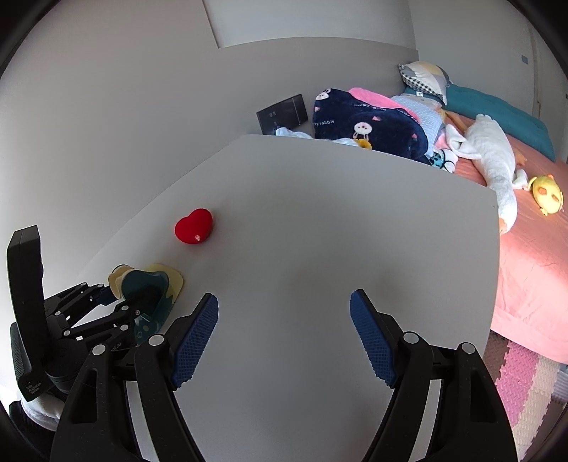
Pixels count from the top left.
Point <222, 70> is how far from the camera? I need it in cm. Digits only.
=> 33.3
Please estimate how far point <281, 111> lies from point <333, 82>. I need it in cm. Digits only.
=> 29.5
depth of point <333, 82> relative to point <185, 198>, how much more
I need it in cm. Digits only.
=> 28.0
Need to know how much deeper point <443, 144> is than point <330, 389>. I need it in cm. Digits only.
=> 49.4
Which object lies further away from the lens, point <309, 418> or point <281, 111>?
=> point <281, 111>
